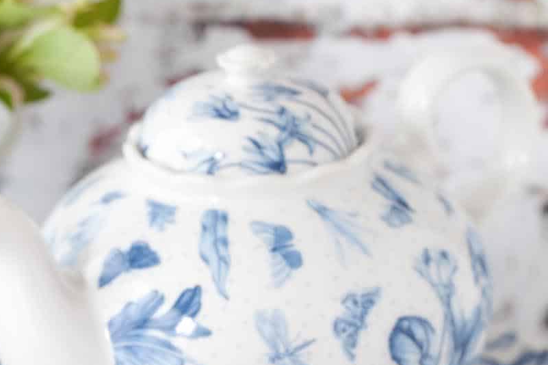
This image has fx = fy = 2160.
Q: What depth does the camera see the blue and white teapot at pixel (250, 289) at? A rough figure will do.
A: 72 cm
